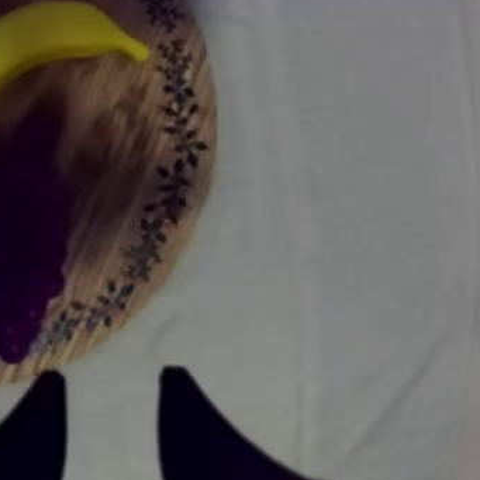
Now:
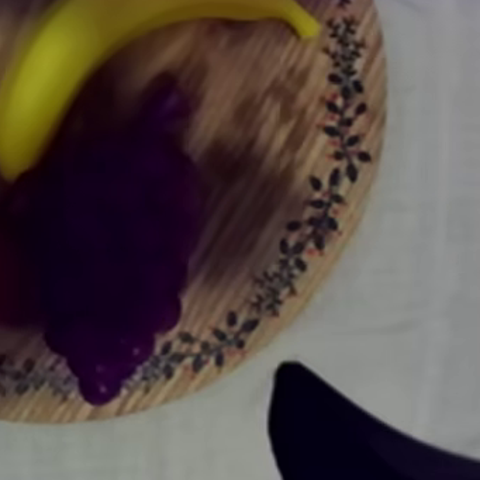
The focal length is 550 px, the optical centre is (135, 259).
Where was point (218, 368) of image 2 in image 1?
[108, 327]
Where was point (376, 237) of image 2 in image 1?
[225, 208]
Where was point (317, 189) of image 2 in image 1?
[165, 176]
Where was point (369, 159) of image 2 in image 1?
[206, 147]
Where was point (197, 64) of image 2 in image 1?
[59, 94]
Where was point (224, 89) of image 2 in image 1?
[81, 110]
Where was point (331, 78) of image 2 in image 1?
[165, 89]
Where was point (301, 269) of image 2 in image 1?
[162, 241]
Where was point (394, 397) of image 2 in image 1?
[273, 342]
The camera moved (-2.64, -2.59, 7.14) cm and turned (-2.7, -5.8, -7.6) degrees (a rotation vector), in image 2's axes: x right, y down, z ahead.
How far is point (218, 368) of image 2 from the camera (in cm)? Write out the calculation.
Match in image 1: (108, 327)
Lens distortion: small
Corrected for the turn = (108, 327) rotated by (2.7, 5.8, 7.6) degrees = (157, 300)
Parallax in y = 300 - 368 = -68 px
Pixels from centre = 300 - 259 = 41 px
Depth = (focal length * move down - pixels from centre * move ahead) / parallax = (550 * (-2.59) - 41 * 7.14) / (-68) = (-1424.5 - 292.74) / (-68) = -1717.24 / (-68) = 25.3 cm
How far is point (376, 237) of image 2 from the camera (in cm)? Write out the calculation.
Match in image 1: (225, 208)
Lens distortion: too large to triangulate
Depth ~ 25.5 cm
